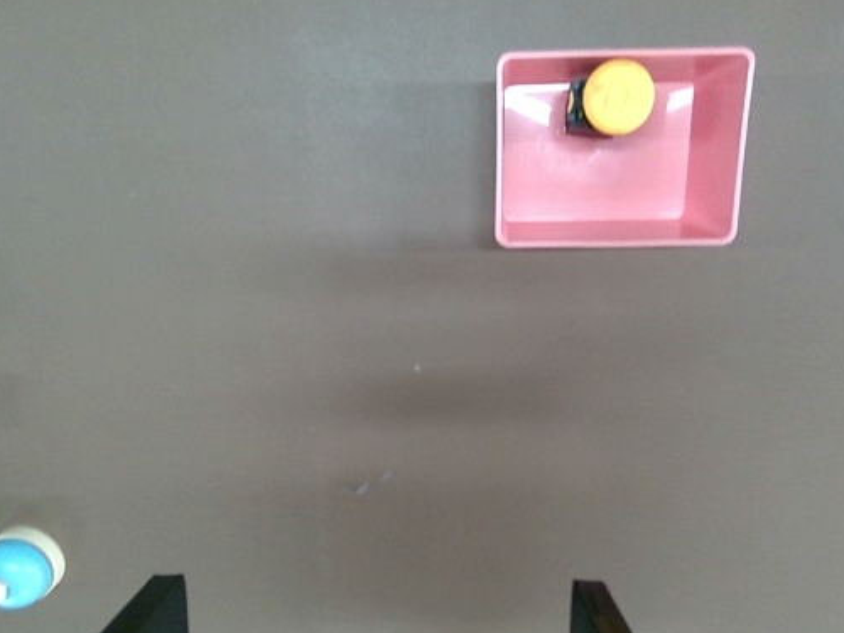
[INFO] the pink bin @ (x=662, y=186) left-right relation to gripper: Right.
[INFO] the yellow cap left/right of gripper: Right.
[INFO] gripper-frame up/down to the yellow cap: 7.2 inches up.
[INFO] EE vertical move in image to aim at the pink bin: Up.
